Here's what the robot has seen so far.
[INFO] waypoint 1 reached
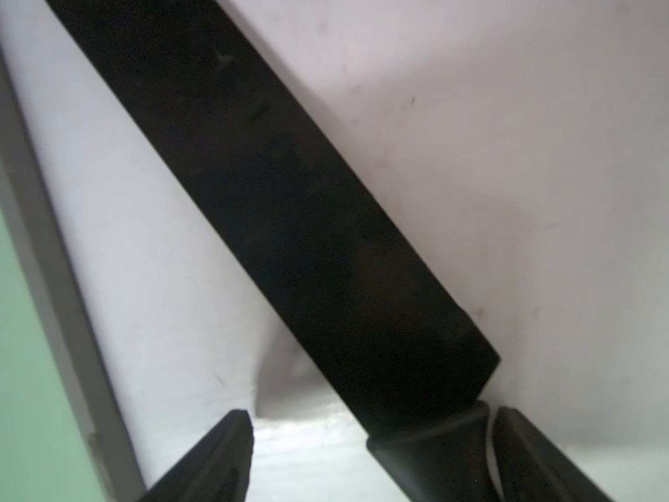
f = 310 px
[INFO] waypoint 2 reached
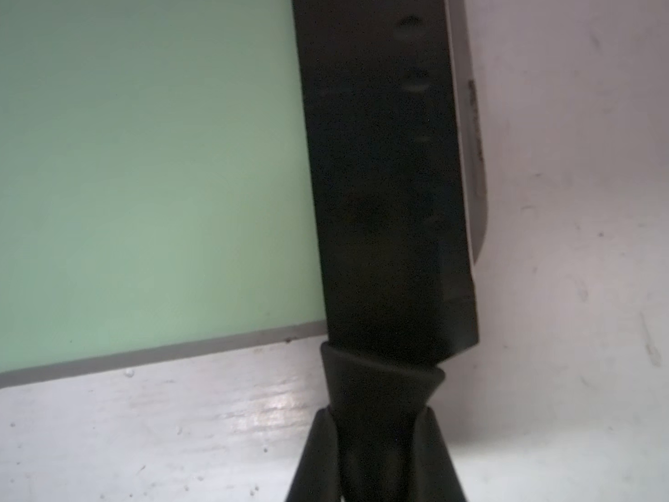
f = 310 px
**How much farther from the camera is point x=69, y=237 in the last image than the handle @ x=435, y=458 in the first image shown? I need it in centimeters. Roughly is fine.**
2 cm

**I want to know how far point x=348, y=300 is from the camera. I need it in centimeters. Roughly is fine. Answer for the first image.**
9 cm

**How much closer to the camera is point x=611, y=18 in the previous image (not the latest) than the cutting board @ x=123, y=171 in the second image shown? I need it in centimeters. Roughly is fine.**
3 cm

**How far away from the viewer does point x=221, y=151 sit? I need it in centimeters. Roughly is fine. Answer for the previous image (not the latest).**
9 cm

